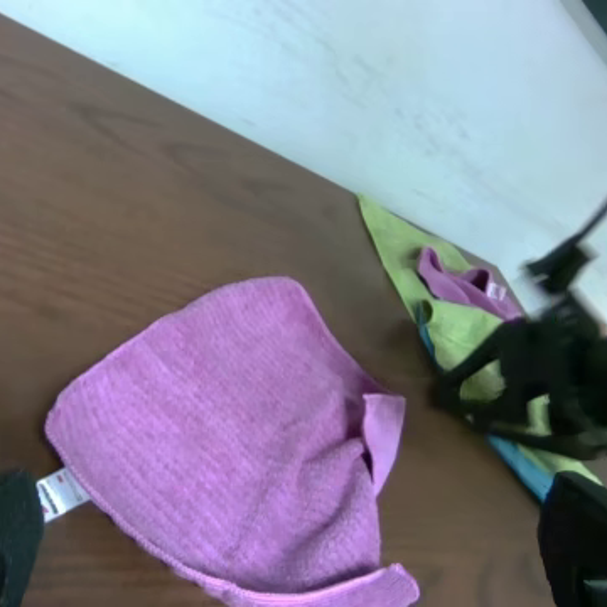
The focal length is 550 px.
The white tag at (63,494) lies to the gripper's left.
Along the camera's viewing axis, the white tag at (63,494) is 28.3 cm out.
